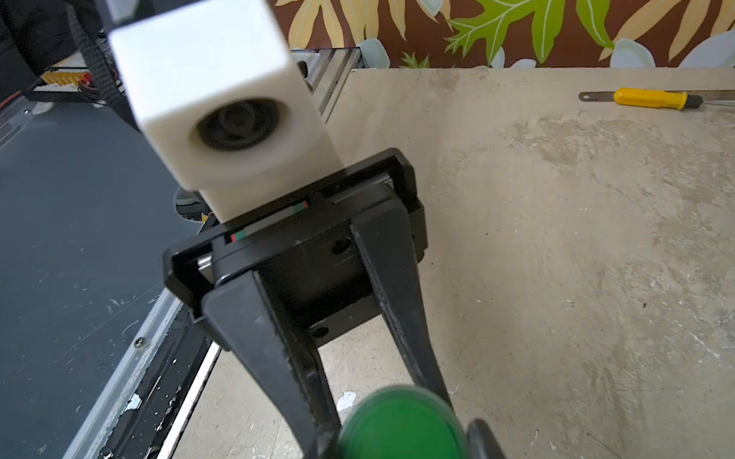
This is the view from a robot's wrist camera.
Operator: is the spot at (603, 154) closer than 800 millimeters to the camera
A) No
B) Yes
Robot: B)
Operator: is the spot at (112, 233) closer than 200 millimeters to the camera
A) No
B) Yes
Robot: A)
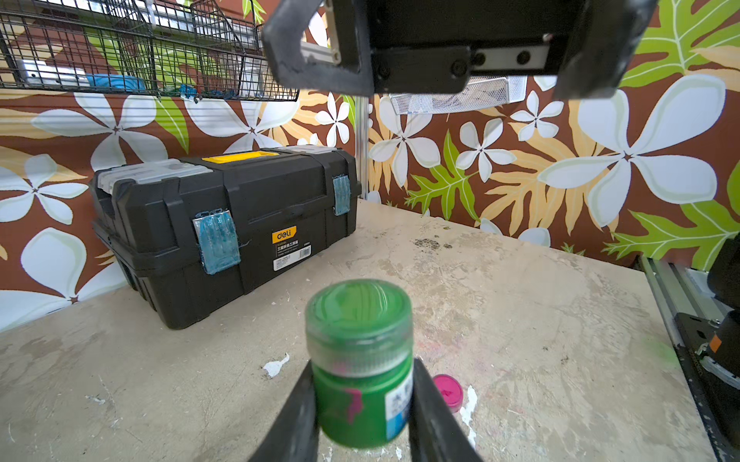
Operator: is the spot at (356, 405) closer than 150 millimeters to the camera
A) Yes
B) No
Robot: A)
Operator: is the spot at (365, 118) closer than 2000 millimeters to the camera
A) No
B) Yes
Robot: B)
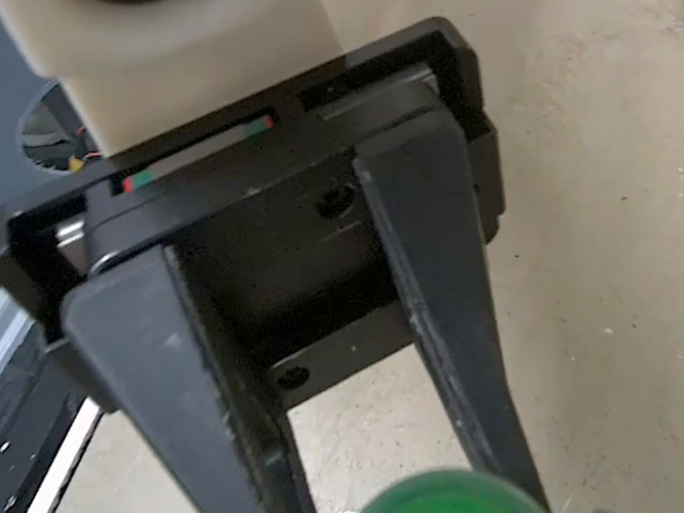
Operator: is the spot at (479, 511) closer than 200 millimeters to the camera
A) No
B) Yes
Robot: B)
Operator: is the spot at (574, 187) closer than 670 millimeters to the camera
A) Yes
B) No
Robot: A)
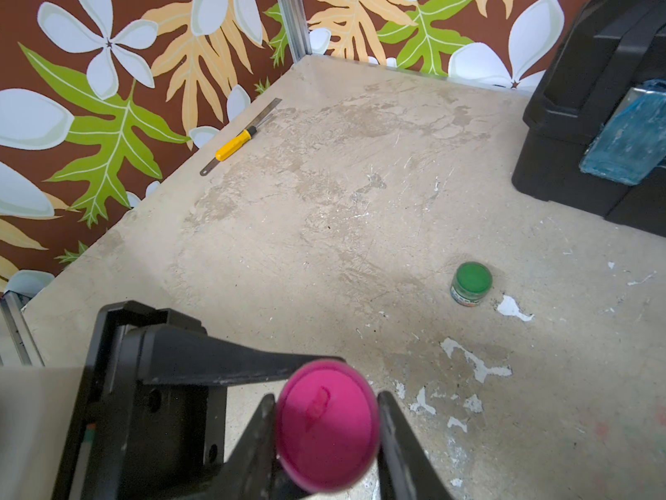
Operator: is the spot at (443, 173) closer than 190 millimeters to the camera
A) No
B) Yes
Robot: A)
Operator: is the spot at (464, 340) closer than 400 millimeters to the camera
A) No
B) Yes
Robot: B)
